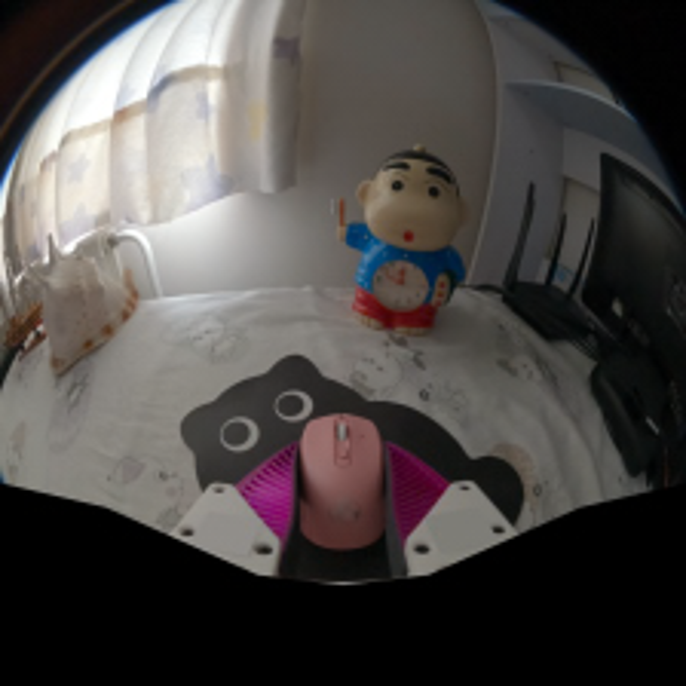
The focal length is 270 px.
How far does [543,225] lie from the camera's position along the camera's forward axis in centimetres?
54.4

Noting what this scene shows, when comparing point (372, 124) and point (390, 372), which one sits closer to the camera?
point (390, 372)

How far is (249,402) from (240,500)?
0.522 feet

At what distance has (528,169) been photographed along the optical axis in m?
0.437

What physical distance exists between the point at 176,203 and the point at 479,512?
54.4 cm

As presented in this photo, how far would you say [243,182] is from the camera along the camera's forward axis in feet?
1.465

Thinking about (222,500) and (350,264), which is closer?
(222,500)

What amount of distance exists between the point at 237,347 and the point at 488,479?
295 millimetres

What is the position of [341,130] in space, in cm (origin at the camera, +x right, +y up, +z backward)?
(-0.4, 42.8, -41.5)

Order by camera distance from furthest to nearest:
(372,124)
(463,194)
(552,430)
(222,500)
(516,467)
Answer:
(463,194) → (372,124) → (552,430) → (516,467) → (222,500)

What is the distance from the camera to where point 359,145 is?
1.445 feet

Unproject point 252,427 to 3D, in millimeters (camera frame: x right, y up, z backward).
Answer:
(-79, -75, -218)

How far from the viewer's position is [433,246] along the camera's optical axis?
9.88 inches

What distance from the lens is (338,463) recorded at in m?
0.123

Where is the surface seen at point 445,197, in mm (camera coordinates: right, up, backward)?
(100, 141, -221)

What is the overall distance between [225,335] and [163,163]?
1.130 feet

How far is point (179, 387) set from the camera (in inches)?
9.46

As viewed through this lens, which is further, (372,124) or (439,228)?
(372,124)

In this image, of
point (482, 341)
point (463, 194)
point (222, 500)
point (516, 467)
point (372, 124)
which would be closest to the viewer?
point (222, 500)

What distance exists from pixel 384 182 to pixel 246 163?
1.140 ft

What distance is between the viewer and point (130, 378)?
23.7 centimetres

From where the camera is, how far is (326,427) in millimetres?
147

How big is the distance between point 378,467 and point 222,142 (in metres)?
0.582
